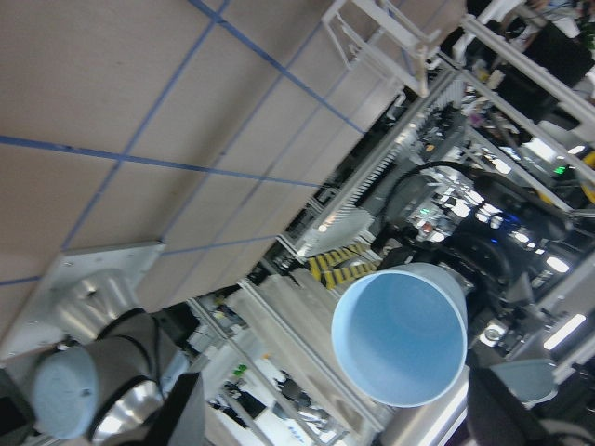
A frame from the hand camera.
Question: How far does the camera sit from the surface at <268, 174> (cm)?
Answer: It's about 108.5 cm away.

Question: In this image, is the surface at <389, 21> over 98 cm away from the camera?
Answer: No.

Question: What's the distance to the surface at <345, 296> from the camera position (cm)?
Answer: It's about 30.8 cm away.

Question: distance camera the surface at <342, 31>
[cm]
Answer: 82.6 cm.

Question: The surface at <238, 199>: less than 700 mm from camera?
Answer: No.

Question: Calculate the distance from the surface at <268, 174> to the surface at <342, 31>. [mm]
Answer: Approximately 391 mm.

